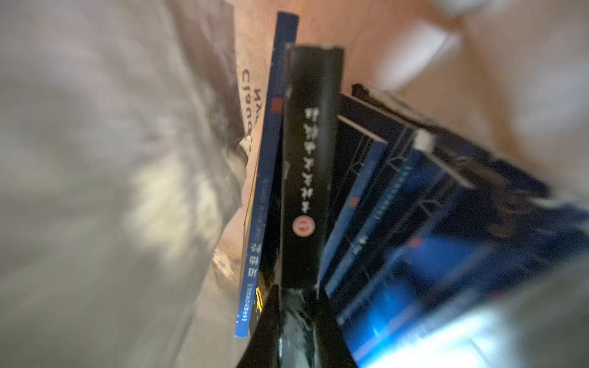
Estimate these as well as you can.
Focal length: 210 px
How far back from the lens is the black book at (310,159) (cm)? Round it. 6 centimeters
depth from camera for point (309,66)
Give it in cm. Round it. 5 centimeters
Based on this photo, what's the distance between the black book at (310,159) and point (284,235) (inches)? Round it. 1 inch
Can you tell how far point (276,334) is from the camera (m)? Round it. 0.07 meters
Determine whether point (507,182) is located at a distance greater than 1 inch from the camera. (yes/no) yes
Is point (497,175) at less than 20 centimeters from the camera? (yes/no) yes
